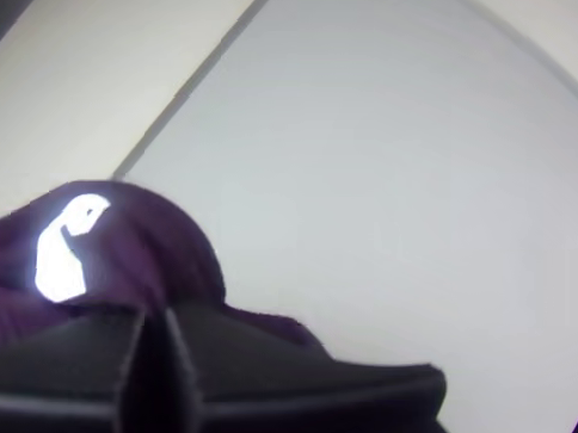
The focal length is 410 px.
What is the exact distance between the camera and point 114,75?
2.533 feet

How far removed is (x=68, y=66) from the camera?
0.781m

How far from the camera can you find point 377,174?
0.724 metres

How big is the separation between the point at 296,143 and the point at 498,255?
1.427ft

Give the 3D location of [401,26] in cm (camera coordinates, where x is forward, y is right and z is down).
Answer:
(76.1, 25.4, -36.9)

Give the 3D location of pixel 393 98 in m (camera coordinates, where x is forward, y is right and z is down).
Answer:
(0.741, 0.207, -0.213)

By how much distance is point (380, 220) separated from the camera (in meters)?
0.713

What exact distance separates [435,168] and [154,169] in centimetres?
52.3

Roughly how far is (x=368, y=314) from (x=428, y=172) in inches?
10.51

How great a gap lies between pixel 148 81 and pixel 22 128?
0.322 metres

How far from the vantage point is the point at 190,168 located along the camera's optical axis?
736 millimetres

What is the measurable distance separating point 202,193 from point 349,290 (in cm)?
31.2

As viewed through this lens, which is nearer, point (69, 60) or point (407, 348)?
point (407, 348)

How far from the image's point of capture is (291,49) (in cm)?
76.2

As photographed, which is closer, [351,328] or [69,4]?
[351,328]

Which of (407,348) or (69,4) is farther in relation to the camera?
(69,4)

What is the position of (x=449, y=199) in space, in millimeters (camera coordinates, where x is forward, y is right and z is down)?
(713, 298, -26)

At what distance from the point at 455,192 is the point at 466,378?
0.330 meters

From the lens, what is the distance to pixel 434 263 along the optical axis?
70.0cm

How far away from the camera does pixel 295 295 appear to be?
2.292 ft

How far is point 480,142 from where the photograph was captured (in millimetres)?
726
